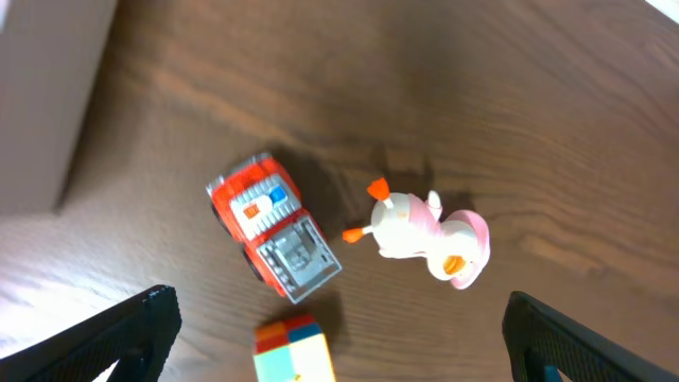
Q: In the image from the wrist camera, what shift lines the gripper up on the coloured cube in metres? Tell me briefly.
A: Jog 0.029 m to the left and 0.132 m down.
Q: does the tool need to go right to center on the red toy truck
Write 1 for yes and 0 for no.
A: 0
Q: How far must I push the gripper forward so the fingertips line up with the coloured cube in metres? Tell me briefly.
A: Roughly 0.101 m ahead of the tips.
